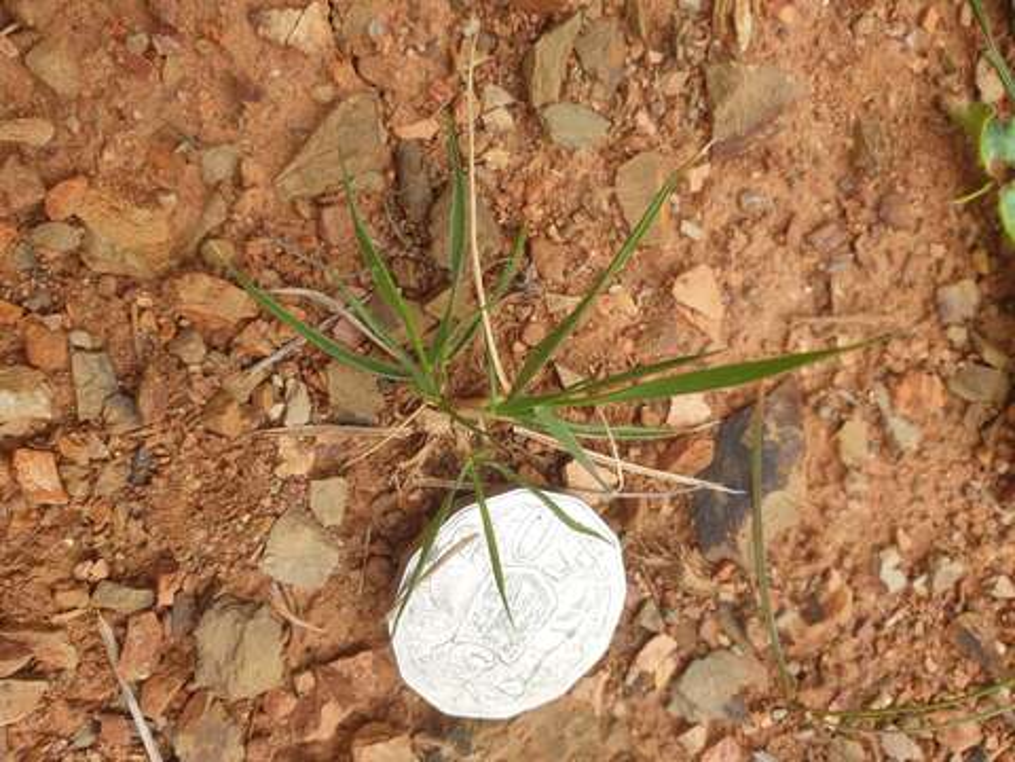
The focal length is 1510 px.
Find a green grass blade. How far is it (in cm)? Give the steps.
Position in the image: (709, 379)
Opposite edges: (559, 403), (865, 343)
Size in pixels = √((865 - 559)² + (403 - 343)²) = 312 px
Real size ≈ 3.4 cm
Distance = focal length × real size / size in pixels = 1510 × 3.4 / 312 = 16.5 cm
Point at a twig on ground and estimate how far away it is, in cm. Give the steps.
Position in the image: (474, 227)
Opposite edges: (474, 32), (504, 388)
Size in pixels = √((504 - 474)² + (388 - 32)²) = 357 px
Real size ≈ 4.5 cm
Distance = focal length × real size / size in pixels = 1510 × 4.5 / 357 = 19.0 cm
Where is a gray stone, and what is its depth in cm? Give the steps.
Position in the image: (736, 475)
Opposite edges: (715, 559), (794, 384)
Size in pixels = √((794 - 715)² + (559 - 384)²) = 192 px
Real size ≈ 2.7 cm
Distance = focal length × real size / size in pixels = 1510 × 2.7 / 192 = 21.2 cm
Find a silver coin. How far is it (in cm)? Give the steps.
Position in the image: (540, 600)
Opposite edges: (419, 693), (603, 521)
Size in pixels = √((603 - 419)² + (693 - 521)²) = 252 px
Real size ≈ 3.3 cm
Distance = focal length × real size / size in pixels = 1510 × 3.3 / 252 = 19.8 cm
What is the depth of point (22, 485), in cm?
19.1
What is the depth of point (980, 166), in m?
0.212
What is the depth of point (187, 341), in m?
0.195
